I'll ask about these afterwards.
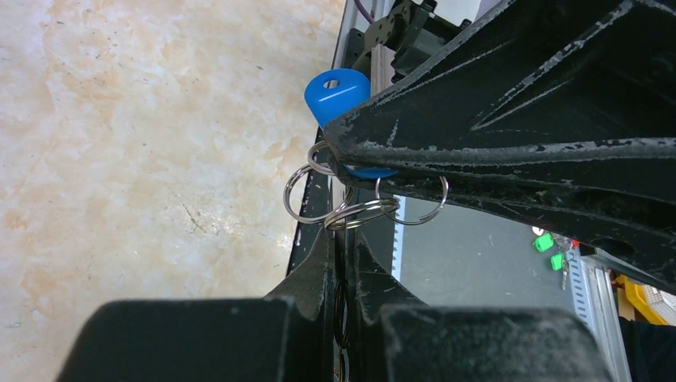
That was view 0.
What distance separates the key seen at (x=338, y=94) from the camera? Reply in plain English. About 108 mm from the camera.
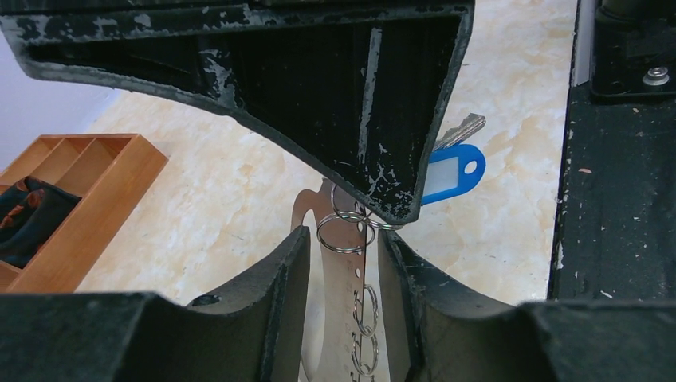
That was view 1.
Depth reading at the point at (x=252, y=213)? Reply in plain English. Somewhere near 315 mm.
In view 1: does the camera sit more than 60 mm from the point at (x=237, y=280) yes
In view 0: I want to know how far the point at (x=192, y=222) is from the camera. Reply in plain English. I'd say 304 mm.
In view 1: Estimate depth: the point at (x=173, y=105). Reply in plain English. It's about 517 mm away.
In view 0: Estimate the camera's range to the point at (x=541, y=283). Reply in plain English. 516 mm.
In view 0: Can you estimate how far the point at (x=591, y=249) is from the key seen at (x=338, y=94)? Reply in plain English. About 647 mm.
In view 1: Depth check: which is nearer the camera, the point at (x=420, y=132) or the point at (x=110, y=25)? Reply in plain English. The closer one is the point at (x=110, y=25).
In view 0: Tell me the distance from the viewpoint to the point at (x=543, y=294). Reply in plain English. 509 mm or so.
